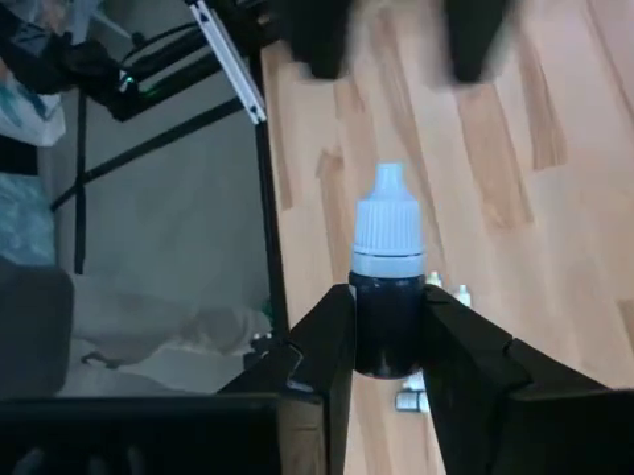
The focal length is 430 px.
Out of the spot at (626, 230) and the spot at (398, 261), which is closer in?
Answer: the spot at (398, 261)
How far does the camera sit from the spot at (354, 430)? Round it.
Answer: 42 centimetres
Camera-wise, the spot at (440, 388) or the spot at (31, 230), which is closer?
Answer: the spot at (440, 388)
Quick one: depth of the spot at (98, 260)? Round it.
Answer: 207 centimetres
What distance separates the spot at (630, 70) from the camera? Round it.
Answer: 35 centimetres
